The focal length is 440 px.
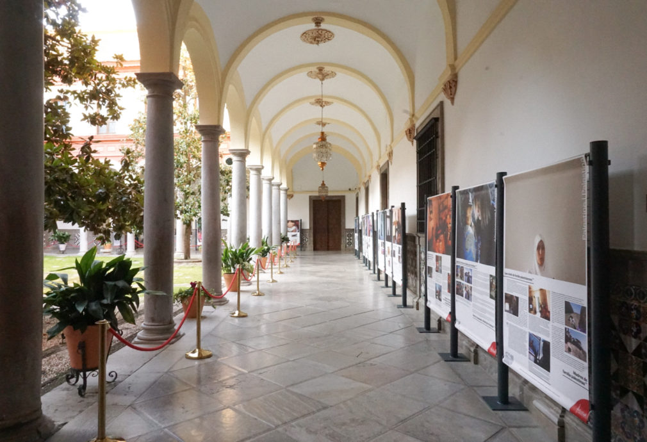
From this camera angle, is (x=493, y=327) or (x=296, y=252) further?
(x=296, y=252)

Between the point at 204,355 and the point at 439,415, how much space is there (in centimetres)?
265

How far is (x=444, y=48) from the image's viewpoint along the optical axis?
6.38 metres

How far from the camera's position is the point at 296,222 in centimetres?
2658

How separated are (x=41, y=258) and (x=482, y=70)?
450 centimetres

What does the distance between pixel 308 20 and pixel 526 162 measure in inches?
251

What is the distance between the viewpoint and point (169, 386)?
3904mm

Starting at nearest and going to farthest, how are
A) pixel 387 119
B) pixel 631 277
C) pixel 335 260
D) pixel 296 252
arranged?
pixel 631 277, pixel 387 119, pixel 335 260, pixel 296 252

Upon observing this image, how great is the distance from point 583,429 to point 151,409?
3010 mm

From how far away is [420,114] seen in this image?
8.04m

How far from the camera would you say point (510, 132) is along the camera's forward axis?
401 cm

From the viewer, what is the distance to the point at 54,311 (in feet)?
12.2

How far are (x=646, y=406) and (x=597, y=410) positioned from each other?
0.28 m

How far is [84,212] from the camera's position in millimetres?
5125

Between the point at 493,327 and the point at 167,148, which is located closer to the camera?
the point at 493,327

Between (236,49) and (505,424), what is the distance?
7.66 meters

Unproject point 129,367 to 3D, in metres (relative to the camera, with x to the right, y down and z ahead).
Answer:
(-1.98, 1.49, 4.44)

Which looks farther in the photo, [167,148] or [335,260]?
[335,260]

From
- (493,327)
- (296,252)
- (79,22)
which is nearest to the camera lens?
(493,327)

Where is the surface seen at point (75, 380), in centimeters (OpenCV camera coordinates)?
(-232, 149, 409)

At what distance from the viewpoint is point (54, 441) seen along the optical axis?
9.37 feet

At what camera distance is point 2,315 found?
8.86ft

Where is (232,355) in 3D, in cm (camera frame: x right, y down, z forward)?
(-101, 150, 489)
